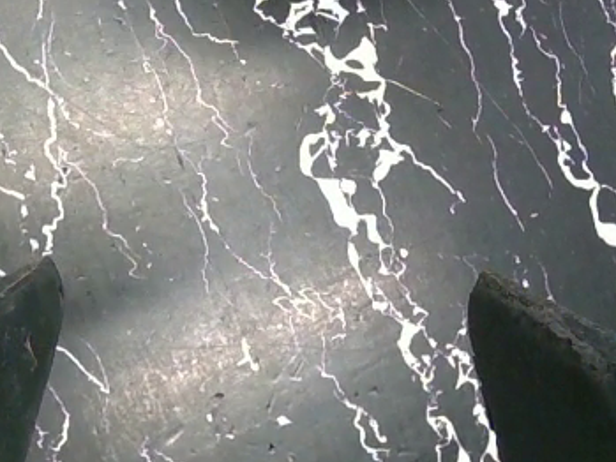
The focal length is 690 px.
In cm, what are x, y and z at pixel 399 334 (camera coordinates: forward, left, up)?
(34.1, -4.4, -5.0)

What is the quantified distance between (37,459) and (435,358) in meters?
0.19

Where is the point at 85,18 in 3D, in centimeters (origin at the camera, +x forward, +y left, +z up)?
(28.8, 9.6, 9.1)

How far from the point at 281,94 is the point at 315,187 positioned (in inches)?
1.82

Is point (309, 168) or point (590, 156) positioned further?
point (590, 156)

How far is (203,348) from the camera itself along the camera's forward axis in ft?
1.00

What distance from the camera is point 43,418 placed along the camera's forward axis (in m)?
0.28

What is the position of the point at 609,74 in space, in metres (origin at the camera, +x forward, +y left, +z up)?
(0.389, -0.168, 0.087)

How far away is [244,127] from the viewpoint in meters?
0.31

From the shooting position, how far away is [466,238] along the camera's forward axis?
0.35 meters

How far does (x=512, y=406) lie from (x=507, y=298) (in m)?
0.02

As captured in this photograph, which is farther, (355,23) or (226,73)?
(355,23)

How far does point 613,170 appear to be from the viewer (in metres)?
0.39

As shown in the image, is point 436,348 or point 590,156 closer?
point 436,348

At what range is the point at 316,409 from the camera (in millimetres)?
325

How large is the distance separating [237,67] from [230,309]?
11.0cm

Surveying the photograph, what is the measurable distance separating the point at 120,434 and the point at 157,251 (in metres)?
0.08

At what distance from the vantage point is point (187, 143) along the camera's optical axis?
0.30 meters

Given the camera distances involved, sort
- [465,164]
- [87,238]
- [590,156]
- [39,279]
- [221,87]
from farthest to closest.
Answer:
[590,156] → [465,164] → [221,87] → [87,238] → [39,279]

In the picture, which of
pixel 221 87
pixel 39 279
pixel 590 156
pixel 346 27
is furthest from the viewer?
pixel 590 156

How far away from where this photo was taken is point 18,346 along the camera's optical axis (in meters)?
0.12

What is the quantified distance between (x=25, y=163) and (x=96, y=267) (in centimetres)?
5.2

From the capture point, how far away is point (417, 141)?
1.133ft
